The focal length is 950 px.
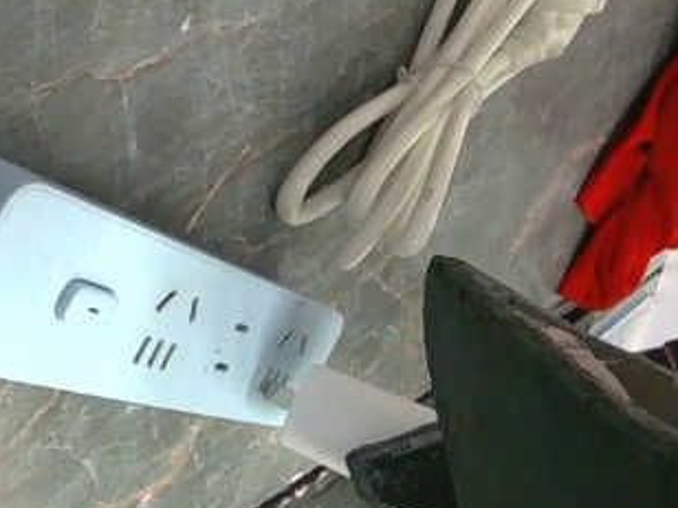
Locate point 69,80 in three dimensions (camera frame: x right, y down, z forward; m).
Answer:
(-0.064, -0.041, 0.219)

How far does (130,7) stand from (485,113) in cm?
24.0

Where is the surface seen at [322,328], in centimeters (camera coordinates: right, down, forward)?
(-0.7, 2.4, 32.4)

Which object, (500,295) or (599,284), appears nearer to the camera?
(500,295)

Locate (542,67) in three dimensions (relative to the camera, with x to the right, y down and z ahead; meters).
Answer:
(0.095, -0.090, 0.471)

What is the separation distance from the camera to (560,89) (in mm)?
503

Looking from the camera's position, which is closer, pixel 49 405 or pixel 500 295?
pixel 500 295

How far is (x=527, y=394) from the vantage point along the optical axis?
0.110 m

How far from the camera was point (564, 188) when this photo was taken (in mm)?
577

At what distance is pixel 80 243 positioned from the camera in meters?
0.205

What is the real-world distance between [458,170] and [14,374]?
0.885 ft

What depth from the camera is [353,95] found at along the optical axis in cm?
33.4

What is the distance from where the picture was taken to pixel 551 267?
2.026 feet

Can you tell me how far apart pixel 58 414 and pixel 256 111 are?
0.107m

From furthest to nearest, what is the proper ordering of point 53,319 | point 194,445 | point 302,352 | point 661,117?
point 661,117
point 194,445
point 302,352
point 53,319

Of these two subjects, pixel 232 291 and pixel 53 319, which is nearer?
pixel 53 319

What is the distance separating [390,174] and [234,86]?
2.68 inches

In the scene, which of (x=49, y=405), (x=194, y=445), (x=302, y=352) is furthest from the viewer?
(x=194, y=445)

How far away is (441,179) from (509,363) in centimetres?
21.1

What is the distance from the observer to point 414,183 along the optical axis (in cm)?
31.7

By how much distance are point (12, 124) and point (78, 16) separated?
30mm

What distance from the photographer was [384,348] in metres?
0.449

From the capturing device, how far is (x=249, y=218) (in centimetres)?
31.2
